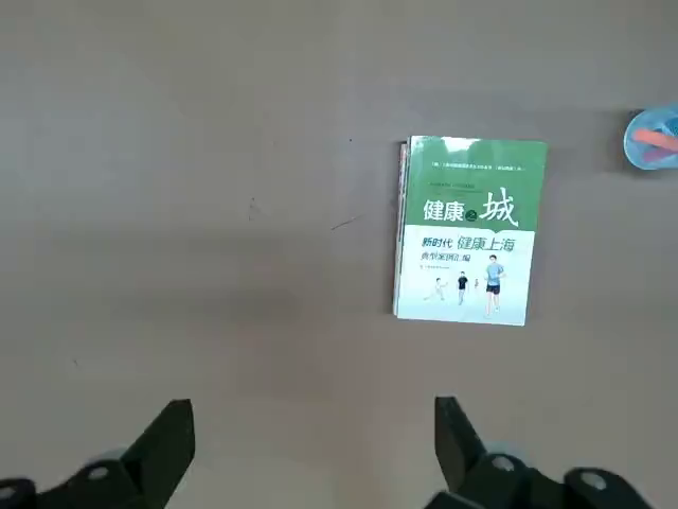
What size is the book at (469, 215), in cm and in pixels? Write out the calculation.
Physical span ~ 23.8 cm
Edge pixels: (464, 321), (474, 139)
Span in the image = sqrt((474 - 464)**2 + (321 - 139)**2) = 182 px
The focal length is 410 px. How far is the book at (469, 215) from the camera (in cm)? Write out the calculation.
Depth = focal length * physical span / span in the image = 410 * 23.8 / 182 = 53.6 cm
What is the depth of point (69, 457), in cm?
62.7
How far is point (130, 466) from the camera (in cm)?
10.6
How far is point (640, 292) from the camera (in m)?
0.590
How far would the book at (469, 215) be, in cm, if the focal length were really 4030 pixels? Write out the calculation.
Depth = focal length * physical span / span in the image = 4030 * 23.8 / 182 = 527.0 cm
